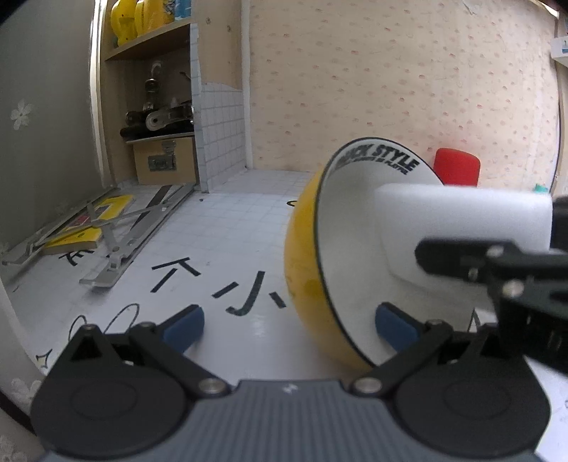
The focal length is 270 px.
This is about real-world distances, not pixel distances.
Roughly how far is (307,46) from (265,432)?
1.480 ft

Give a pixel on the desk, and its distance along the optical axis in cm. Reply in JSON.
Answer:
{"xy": [220, 227], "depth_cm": 26.3}

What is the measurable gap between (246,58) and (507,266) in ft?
1.51

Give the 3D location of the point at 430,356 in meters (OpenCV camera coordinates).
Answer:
(0.043, 0.034, 0.067)

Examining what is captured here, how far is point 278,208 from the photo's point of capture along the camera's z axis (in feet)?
1.00

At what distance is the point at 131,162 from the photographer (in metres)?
0.41

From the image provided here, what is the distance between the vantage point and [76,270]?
0.629 ft

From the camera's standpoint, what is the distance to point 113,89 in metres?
0.33

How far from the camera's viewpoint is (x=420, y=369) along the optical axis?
63 mm

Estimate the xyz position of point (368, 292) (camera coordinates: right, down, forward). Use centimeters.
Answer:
(4.1, 2.5, 12.9)

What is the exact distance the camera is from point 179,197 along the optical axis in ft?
1.05

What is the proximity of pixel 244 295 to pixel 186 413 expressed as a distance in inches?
5.00

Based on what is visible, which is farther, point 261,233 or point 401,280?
point 261,233

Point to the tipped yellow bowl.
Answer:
(334,256)

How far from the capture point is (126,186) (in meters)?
0.41

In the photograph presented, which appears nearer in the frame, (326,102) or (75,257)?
(75,257)

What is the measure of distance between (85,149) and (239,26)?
0.34 meters

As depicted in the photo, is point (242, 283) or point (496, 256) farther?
point (242, 283)

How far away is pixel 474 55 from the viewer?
25.0 centimetres
